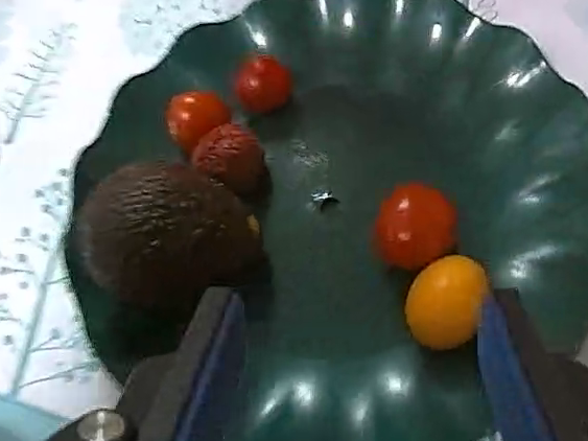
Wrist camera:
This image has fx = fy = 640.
> is the red tomato @ (x=419, y=218) thinner than 5 centimetres across
yes
> For the red tomato @ (x=419, y=218) and the dark green plate, whose distance to the camera is larger?
the dark green plate
